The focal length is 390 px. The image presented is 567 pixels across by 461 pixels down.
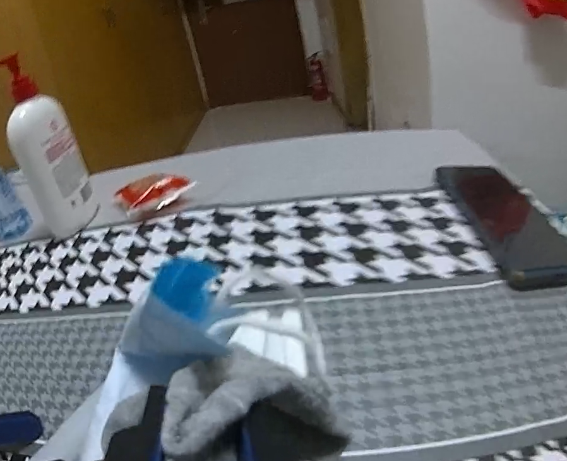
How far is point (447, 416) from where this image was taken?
0.162 meters

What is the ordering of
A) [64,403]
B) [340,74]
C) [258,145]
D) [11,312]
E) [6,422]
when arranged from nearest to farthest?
[6,422] → [64,403] → [11,312] → [258,145] → [340,74]

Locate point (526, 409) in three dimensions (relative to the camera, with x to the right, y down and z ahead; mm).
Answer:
(132, 82, 157)

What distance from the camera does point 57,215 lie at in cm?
33.7

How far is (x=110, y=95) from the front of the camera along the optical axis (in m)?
1.657

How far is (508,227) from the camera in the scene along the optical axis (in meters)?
0.269

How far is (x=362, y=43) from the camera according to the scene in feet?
7.939

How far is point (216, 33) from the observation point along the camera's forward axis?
11.067ft

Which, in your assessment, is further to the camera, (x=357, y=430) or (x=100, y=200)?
(x=100, y=200)

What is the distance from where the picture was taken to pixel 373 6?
60.11 inches

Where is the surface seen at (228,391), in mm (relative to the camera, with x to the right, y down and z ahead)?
(-15, 46, 105)

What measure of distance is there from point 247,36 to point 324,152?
348.0 cm

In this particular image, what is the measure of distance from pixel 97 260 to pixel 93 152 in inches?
52.78

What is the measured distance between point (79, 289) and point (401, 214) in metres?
0.271

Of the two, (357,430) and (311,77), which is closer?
(357,430)

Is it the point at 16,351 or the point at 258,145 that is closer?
the point at 16,351

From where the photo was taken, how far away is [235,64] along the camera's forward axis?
3551 mm

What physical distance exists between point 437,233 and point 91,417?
0.269 m

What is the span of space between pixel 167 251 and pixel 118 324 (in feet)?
0.278

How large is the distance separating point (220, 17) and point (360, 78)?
5.343ft

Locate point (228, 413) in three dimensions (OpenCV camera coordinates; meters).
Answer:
(-0.014, 0.051, 0.100)

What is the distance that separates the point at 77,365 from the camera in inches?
8.21

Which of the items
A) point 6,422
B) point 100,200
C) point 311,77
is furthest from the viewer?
point 311,77
